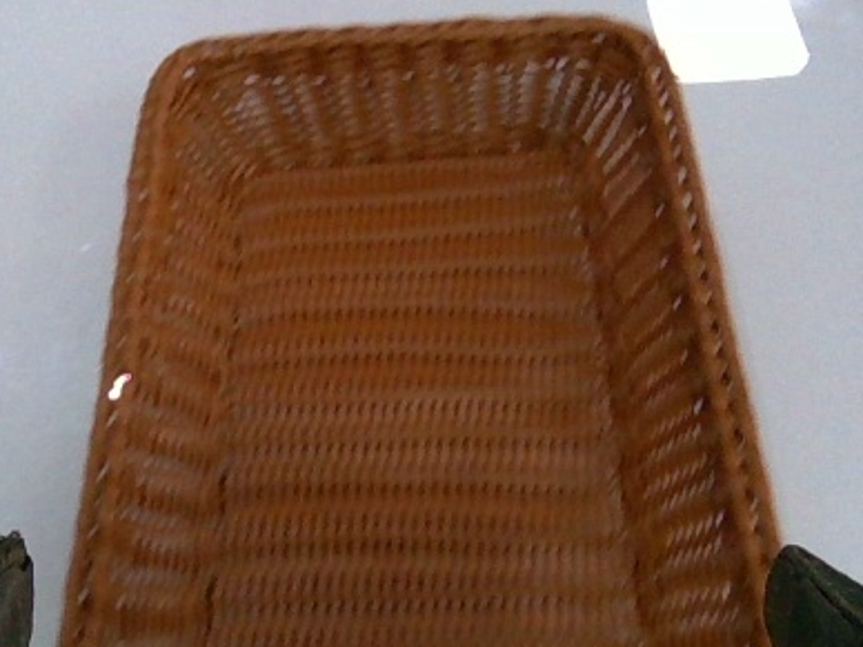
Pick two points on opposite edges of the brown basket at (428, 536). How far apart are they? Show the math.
Real size ≈ 24.5 cm
Edges: (96, 422), (752, 422)
Size in pixels = 752 − 96 = 656 px
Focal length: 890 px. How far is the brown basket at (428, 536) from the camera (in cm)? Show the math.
Distance = focal length × real size ÷ size in pixels = 890 × 24.5 ÷ 656 = 33.2 cm
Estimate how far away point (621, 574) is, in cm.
35.2
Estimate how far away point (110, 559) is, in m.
0.320
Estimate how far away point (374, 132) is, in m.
0.457
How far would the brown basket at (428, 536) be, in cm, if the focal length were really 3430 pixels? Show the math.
Distance = focal length × real size ÷ size in pixels = 3430 × 24.5 ÷ 656 = 128.1 cm
